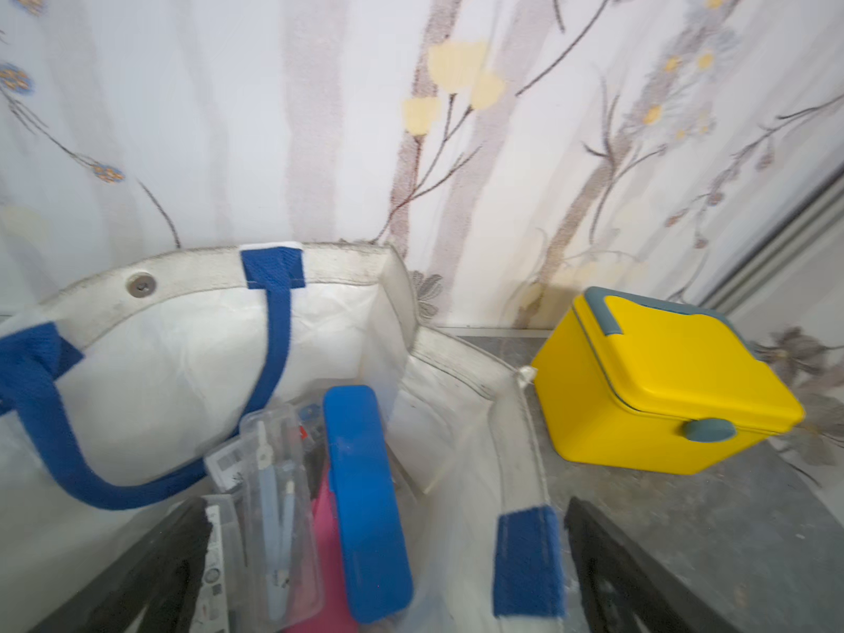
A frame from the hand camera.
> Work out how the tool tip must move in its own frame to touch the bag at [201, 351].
left by 5.2 in; down by 1.9 in; forward by 6.0 in
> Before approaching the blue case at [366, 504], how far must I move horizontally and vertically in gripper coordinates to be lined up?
left by 0.6 in; down by 6.0 in
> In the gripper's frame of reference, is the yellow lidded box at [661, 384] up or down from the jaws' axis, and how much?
down by 4.7 in
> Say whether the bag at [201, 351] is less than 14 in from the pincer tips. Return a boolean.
true
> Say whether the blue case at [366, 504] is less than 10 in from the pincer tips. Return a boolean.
true
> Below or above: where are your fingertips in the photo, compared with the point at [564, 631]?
above
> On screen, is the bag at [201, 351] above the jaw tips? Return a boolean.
true
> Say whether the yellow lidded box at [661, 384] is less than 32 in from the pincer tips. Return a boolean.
true
